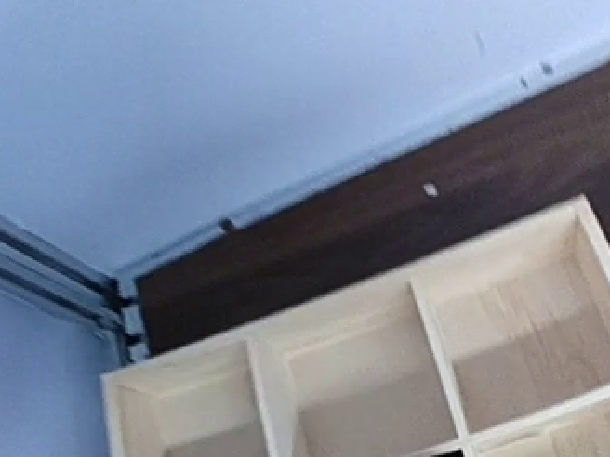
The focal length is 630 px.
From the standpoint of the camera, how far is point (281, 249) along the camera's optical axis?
38.4 cm

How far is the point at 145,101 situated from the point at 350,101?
0.116 meters

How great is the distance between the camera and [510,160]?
1.157 ft

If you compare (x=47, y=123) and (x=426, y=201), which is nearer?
(x=47, y=123)

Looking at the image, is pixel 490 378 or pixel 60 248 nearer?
pixel 490 378

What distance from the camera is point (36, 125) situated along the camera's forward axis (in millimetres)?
300

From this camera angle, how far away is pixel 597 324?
0.295 m

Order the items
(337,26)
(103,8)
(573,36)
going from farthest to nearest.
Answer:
(573,36)
(337,26)
(103,8)

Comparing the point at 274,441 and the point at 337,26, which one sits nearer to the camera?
the point at 274,441

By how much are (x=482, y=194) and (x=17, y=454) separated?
306 millimetres

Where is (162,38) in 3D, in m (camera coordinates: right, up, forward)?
(-0.066, 0.090, 0.279)

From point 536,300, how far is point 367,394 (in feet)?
0.337

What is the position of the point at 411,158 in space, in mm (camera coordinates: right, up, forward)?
(65, 42, 377)

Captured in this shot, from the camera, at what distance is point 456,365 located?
12.36 inches

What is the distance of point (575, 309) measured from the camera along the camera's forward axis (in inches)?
11.91

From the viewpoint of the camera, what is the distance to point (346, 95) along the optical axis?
0.349 m

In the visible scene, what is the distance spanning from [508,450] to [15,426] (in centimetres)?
27.2

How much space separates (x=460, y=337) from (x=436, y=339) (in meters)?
0.048

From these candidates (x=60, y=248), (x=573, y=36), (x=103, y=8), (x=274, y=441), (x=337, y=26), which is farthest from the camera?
(x=60, y=248)

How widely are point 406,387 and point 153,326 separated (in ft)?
0.561

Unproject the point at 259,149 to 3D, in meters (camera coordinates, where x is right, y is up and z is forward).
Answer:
(-0.027, 0.047, 0.368)

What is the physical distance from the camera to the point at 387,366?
326mm

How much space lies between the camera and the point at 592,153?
335 mm
